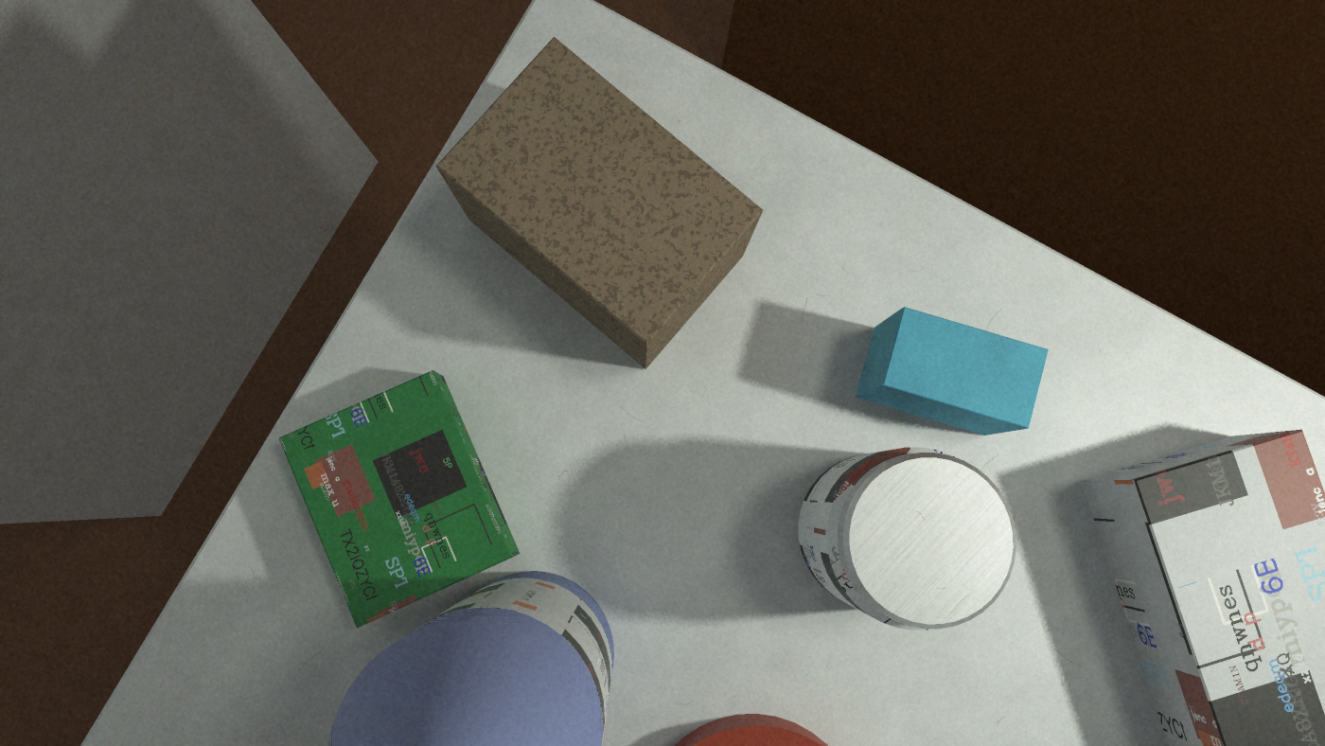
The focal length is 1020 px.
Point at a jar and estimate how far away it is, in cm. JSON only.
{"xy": [909, 537], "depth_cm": 38.3}
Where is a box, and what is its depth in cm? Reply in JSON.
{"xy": [398, 497], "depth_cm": 45.1}
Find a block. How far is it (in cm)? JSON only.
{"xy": [952, 373], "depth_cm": 43.4}
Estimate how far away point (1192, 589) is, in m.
0.428
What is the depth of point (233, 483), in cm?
130.5
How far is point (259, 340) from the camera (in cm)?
130.2
